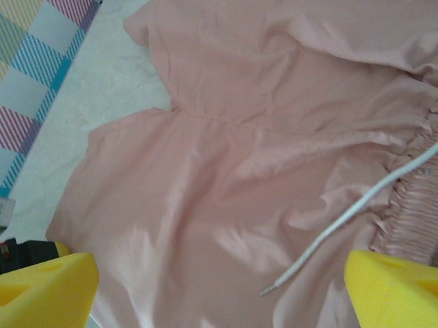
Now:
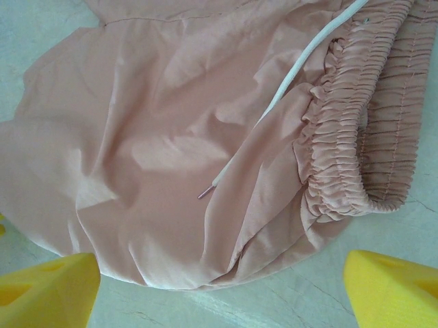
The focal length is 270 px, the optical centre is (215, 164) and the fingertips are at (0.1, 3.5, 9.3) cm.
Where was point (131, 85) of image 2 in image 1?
[201, 175]
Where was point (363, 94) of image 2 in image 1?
[430, 242]
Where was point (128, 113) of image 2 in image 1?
[194, 199]
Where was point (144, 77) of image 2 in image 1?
[212, 168]
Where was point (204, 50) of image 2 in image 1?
[276, 160]
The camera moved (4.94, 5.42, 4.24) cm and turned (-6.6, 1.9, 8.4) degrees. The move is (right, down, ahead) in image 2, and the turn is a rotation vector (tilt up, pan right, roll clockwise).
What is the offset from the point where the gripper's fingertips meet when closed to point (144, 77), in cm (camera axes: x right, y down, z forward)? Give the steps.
Match in image 1: (212, 168)
Lens distortion: small
Without the rotation = (212, 168) rotated by (6.6, -1.9, -8.4) degrees = (201, 138)
Shift in y = 138 - 77 = 61 px
Pixels from centre = 138 - 164 = -26 px
Depth = (focal length * move down - pixels from centre * move ahead) / shift = (270 * 5.42 - (-26) * 4.24) / 61 = (1463.4 - (-110.24)) / 61 = 1573.64 / 61 = 25.8 cm
Right of the camera ≈ -6.9 cm
Down from the camera ≈ -8.4 cm
From the fingertips = (right, down, depth) - fingertips = (-6.9, -8.4, 25.8) - (0.1, 3.5, 9.3) = (-7.0, -11.9, 16.5) cm
Is that point where the fingertips would close? no
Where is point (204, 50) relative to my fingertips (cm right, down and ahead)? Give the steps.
Match in image 1: (276, 160)
Lens distortion: small
Without the rotation = (276, 160) rotated by (6.6, -1.9, -8.4) degrees = (264, 121)
Shift in y = 121 - 50 = 71 px
Pixels from centre = 121 - 164 = -43 px
Depth = (focal length * move down - pixels from centre * move ahead) / shift = (270 * 5.42 - (-43) * 4.24) / 71 = (1463.4 - (-182.32)) / 71 = 1645.72 / 71 = 23.2 cm
Right of the camera ≈ -1.0 cm
Down from the camera ≈ -9.9 cm
From the fingertips = (right, down, depth) - fingertips = (-1.0, -9.9, 23.2) - (0.1, 3.5, 9.3) = (-1.1, -13.4, 13.9) cm
Is that point where the fingertips would close? no
